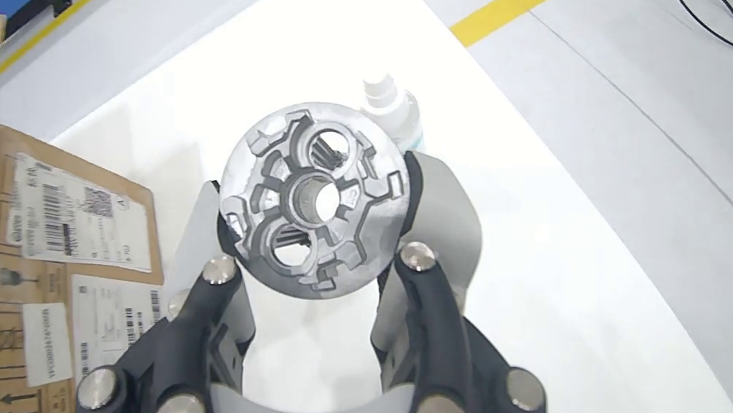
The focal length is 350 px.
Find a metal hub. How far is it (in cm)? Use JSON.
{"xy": [304, 246], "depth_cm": 9.5}
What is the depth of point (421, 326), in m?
0.072
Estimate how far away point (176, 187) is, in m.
0.367
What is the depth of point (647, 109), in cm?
77.8
